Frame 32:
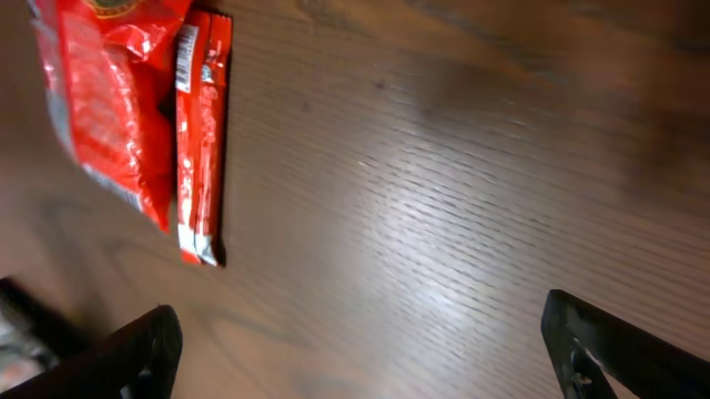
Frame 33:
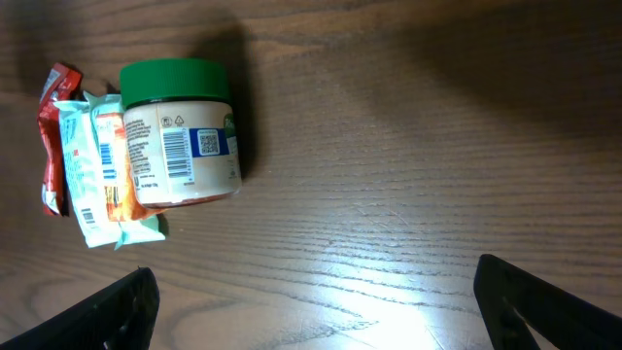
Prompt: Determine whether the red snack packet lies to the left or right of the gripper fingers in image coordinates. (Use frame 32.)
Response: Left.

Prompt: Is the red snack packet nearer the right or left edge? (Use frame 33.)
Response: Left.

